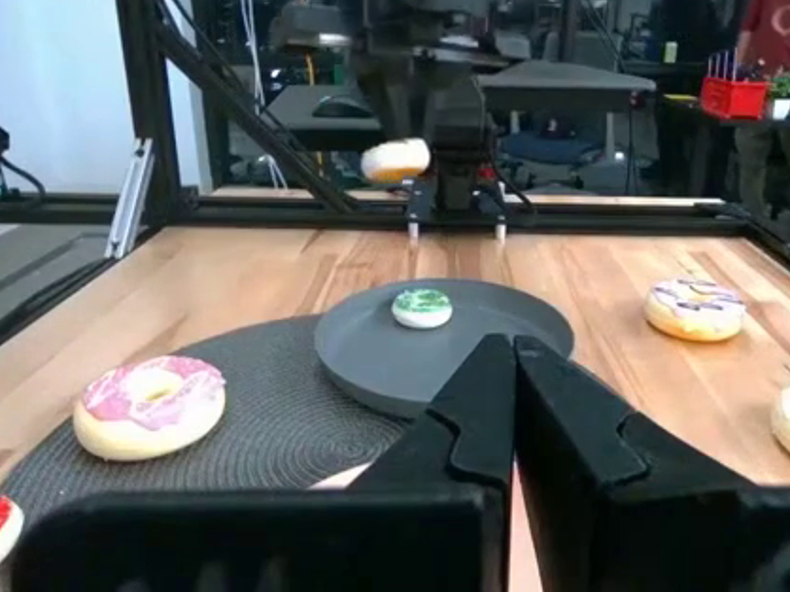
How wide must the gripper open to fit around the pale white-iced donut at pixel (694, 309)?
~0.076 metres
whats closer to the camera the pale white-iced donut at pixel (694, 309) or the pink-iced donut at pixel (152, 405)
The pink-iced donut
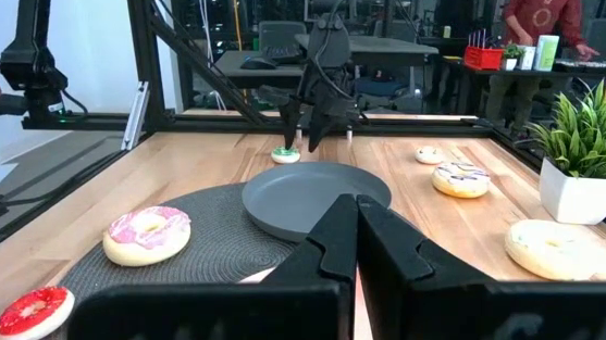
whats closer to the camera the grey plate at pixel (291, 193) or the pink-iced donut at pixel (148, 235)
The pink-iced donut
